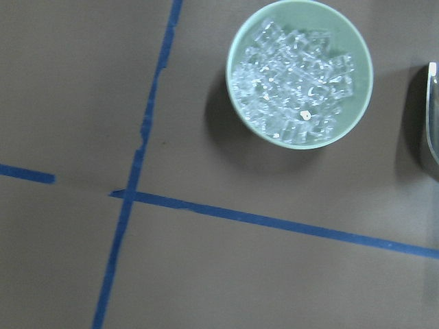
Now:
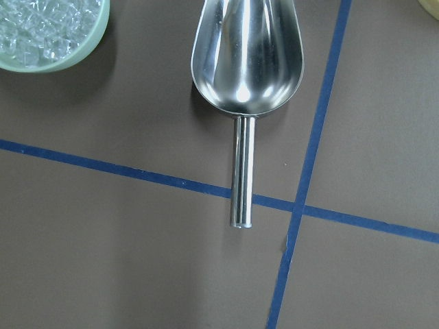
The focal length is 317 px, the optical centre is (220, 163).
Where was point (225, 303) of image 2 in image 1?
out of view
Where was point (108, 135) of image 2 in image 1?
[325, 202]
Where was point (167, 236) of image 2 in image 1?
[379, 296]
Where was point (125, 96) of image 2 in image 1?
[340, 165]
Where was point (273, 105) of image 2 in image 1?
out of view
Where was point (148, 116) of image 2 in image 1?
[361, 184]
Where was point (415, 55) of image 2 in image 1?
out of view
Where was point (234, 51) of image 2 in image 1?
out of view
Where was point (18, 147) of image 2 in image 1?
[239, 215]
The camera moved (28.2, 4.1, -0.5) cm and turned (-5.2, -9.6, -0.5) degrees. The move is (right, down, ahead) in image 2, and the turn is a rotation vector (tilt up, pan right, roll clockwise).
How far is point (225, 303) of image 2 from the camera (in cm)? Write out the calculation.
Same point in image 1: out of view, so can't triangulate
Depth by eye: about 32.7 cm
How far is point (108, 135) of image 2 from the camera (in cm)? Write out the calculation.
Same point in image 1: (325, 202)
Lens distortion: small
With the camera's turn undone = (325, 202) rotated by (5.2, 9.6, 0.5) degrees = (387, 176)
Shift in x = 387 - 108 = 279 px
Pixels from centre = 387 - 220 = 167 px
Depth = (focal length * move right - pixels from centre * move ahead) / shift = (317 * 28.2 - 167 * (-0.5)) / 279 = (8939.4 - (-83.5)) / 279 = 9022.9 / 279 = 32.3 cm
